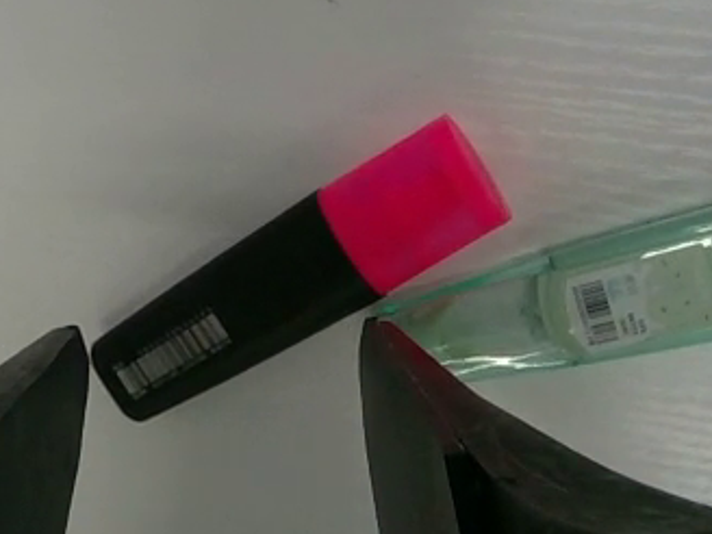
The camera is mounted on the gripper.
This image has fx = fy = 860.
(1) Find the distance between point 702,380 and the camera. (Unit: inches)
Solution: About 8 in.
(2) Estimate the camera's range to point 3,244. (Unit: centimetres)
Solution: About 21 cm.
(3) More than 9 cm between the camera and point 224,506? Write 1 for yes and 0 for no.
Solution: 1
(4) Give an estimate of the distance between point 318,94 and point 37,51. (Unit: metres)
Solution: About 0.07 m.
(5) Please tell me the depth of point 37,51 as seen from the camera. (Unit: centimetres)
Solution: About 20 cm.
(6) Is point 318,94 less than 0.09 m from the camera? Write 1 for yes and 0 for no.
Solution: 0
